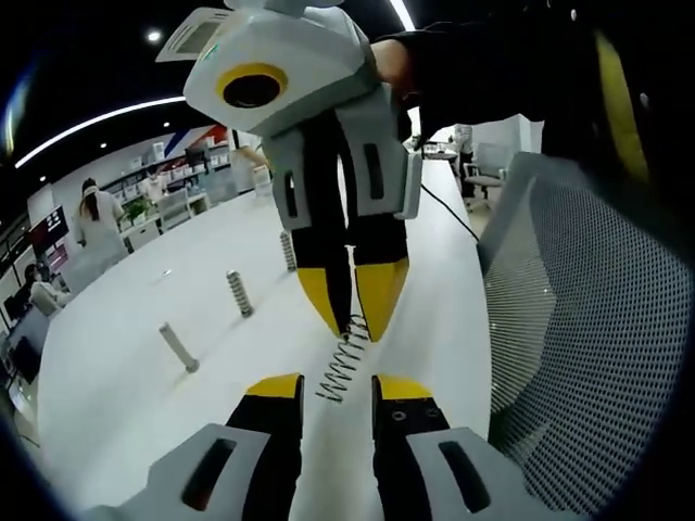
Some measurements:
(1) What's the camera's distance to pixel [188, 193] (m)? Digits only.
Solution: 2.514
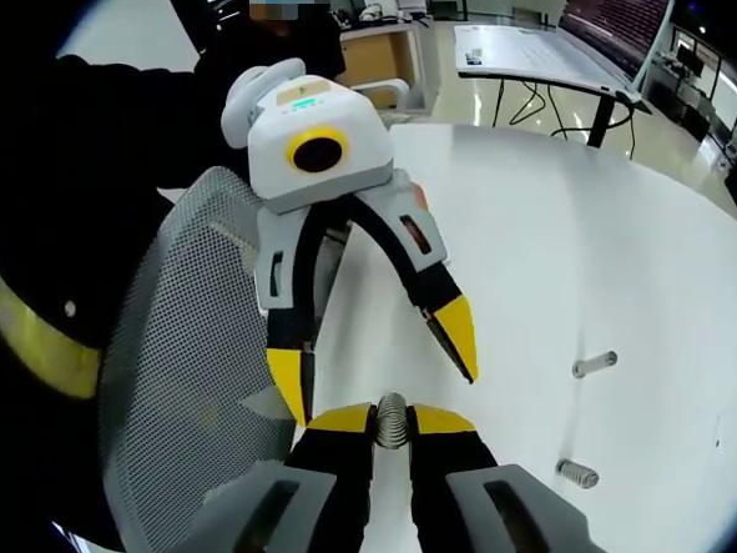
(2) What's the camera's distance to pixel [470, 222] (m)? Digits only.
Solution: 0.278
